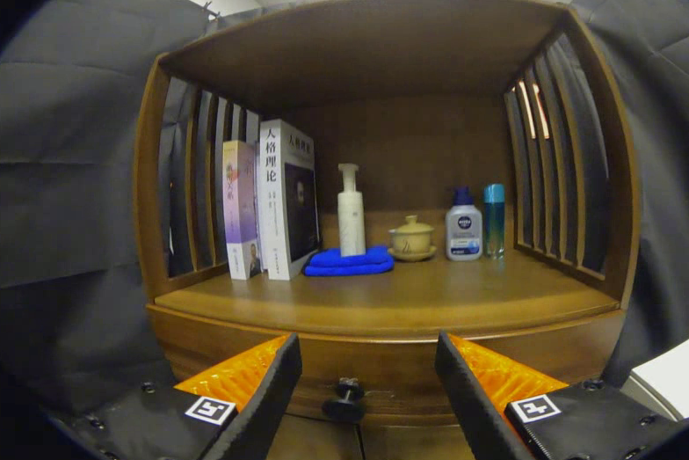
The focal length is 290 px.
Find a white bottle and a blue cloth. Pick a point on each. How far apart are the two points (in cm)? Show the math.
White bottle: at (352, 231), depth: about 47.3 cm
Blue cloth: at (329, 264), depth: about 41.5 cm
Difference in the image plane: about 6.2 cm
Depth difference = 47.3 - 41.5 = 5.8 cm
Total distance = sqrt(difference in the image plane^2 + depth difference^2) = sqrt(6.2^2 + 5.8^2) = 8.5 cm
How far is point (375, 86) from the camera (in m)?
0.48
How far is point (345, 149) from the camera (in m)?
0.57
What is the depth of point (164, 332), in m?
0.26
